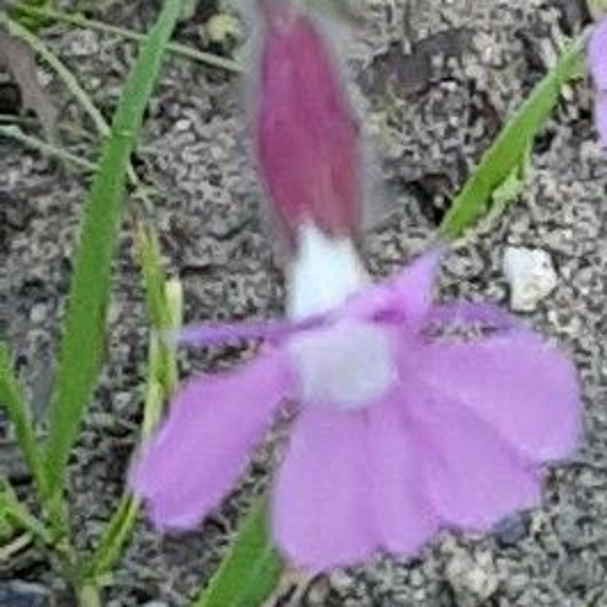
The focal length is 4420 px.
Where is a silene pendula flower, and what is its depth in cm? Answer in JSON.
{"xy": [356, 367], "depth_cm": 22.1}
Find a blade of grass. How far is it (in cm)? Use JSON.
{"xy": [99, 264], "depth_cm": 27.8}
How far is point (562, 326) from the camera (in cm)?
32.0
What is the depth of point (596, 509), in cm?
31.3
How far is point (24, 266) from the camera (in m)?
0.319
